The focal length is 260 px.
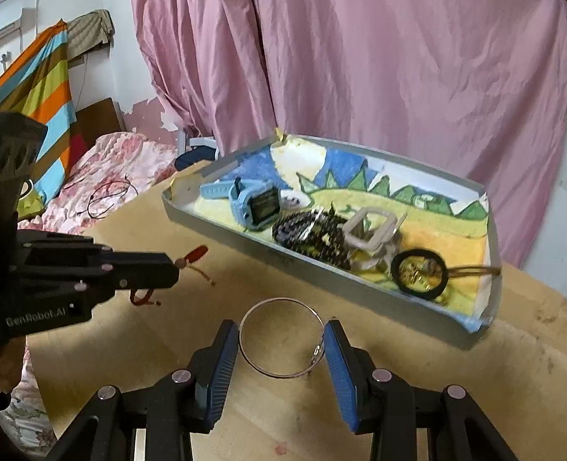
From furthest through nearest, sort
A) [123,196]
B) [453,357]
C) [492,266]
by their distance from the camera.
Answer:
[123,196] > [492,266] > [453,357]

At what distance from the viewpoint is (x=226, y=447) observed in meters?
0.107

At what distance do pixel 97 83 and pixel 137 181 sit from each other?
5.356ft

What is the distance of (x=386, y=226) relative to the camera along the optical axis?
20.6 cm

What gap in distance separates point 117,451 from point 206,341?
0.438 ft

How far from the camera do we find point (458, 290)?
0.181 m

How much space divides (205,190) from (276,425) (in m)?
0.272

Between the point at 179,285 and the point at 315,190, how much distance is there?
0.200 metres

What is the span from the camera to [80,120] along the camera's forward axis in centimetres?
160.7

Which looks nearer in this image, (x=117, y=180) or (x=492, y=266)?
(x=492, y=266)

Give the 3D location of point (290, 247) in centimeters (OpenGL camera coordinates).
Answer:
(0.6, -1.5, -22.8)

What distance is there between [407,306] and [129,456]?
0.169 metres

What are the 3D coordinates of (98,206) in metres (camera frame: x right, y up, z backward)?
(-0.880, 0.144, -1.006)

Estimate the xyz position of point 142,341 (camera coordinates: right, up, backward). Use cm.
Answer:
(-11.2, -8.5, -16.8)

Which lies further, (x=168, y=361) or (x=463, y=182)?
(x=463, y=182)

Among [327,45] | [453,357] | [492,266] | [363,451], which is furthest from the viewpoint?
[327,45]

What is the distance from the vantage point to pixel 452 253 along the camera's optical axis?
0.710 feet

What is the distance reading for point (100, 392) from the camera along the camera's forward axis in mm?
55

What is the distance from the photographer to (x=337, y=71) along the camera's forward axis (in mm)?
707

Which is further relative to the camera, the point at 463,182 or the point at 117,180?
the point at 117,180

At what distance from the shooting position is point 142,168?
4.306ft

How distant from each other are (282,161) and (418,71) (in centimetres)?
51.4

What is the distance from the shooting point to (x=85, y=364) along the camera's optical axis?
0.146 metres
